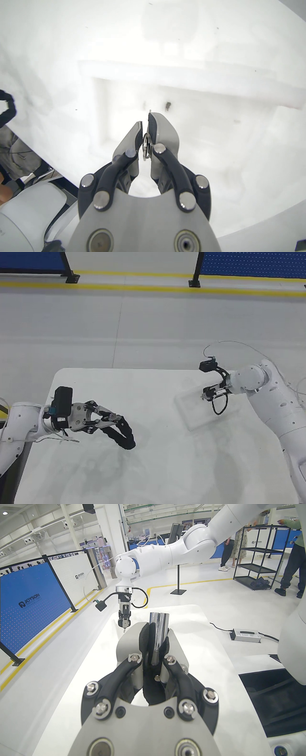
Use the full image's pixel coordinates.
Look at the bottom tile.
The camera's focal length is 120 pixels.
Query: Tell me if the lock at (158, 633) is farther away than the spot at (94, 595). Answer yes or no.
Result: no
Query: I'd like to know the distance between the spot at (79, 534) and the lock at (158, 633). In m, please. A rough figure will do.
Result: About 6.7 metres apart.
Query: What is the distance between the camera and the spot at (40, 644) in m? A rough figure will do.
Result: It's roughly 1.8 metres from the lens.
